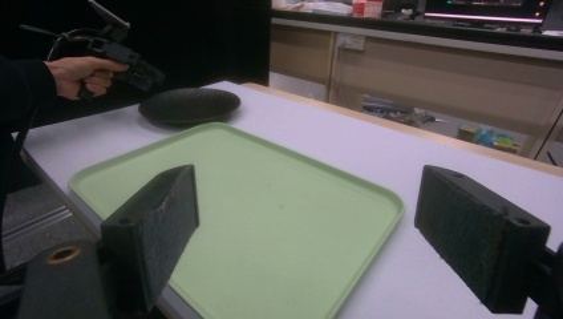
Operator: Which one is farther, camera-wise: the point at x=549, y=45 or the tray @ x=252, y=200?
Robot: The point at x=549, y=45
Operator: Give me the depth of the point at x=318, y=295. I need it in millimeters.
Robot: Approx. 258 mm
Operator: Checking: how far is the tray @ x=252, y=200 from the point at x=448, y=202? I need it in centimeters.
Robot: Approx. 29.9 cm
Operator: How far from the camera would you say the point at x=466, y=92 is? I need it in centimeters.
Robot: Approx. 107.0 cm
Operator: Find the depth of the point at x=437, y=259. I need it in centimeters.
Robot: Approx. 29.8 cm
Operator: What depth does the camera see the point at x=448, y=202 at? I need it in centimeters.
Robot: Approx. 8.5 cm
